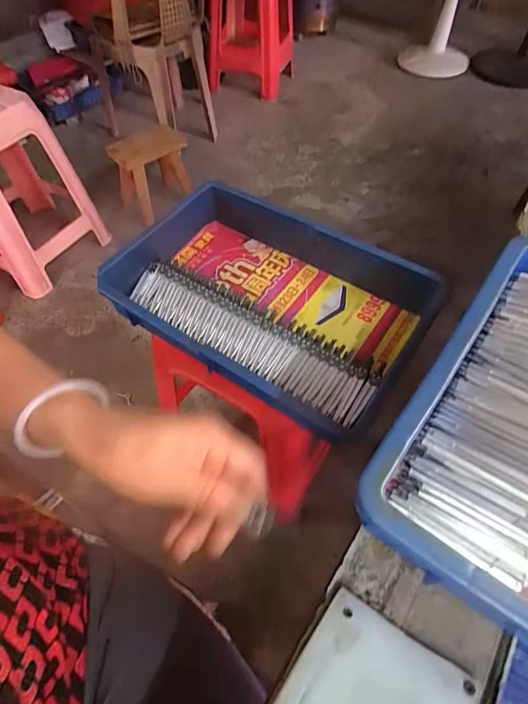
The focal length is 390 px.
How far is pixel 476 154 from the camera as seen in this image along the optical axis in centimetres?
160.3

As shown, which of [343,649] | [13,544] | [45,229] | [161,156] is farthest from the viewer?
[45,229]

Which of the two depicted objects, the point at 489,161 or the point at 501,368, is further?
the point at 489,161

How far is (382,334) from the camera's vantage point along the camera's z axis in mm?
596

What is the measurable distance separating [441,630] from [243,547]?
659mm

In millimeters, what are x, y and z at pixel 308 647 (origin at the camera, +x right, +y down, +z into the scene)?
(28, 186, 235)

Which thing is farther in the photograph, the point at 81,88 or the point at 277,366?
the point at 81,88

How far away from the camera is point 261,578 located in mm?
774

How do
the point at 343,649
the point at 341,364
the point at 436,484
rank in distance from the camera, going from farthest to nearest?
the point at 341,364 → the point at 436,484 → the point at 343,649

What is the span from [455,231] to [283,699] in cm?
143.0

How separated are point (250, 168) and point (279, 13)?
2.290 ft

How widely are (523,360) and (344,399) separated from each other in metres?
0.229

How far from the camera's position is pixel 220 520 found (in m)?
0.246

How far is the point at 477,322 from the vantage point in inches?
11.73

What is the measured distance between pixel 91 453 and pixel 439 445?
0.786 ft

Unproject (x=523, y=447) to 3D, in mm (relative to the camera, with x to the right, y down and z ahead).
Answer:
(172, 65, 265)

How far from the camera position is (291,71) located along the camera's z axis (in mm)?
1873

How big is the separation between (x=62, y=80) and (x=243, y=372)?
1751 millimetres

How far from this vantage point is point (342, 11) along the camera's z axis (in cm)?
216.8

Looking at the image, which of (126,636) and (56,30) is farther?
(56,30)

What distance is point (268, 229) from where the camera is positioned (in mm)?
670

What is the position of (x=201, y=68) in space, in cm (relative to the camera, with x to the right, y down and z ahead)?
(-23.5, -103.3, 150.7)

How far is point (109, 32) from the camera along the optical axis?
53.10 inches
